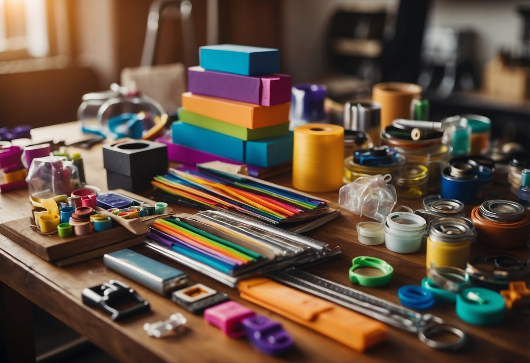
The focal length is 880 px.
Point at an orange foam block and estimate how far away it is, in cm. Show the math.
Pixel: (237, 111)
Edges: (182, 102), (288, 118)
Span in pixels = √((288 - 182)² + (118 - 102)²) = 107 px
Real span ≈ 13.3 cm
Distance = focal length · real span / span in pixels = 880 · 13.3 / 107 = 109.4 cm
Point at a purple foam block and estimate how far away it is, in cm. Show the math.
Pixel: (240, 86)
Edges: (188, 80), (290, 92)
Span in pixels = √((290 - 188)² + (92 - 80)²) = 103 px
Real span ≈ 12.7 cm
Distance = focal length · real span / span in pixels = 880 · 12.7 / 103 = 108.5 cm
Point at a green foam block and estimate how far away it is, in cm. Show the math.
Pixel: (233, 127)
Edges: (178, 117), (285, 134)
Span in pixels = √((285 - 178)² + (134 - 117)²) = 108 px
Real span ≈ 13.6 cm
Distance = focal length · real span / span in pixels = 880 · 13.6 / 108 = 110.8 cm
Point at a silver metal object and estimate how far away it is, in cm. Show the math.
Pixel: (375, 308)
Edges: (268, 275), (465, 341)
Span in pixels = √((465 - 268)² + (341 - 275)²) = 208 px
Real span ≈ 18.5 cm
Distance = focal length · real span / span in pixels = 880 · 18.5 / 208 = 78.3 cm
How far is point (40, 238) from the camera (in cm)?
88.2
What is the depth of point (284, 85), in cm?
108.2
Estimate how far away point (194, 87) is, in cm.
114.2
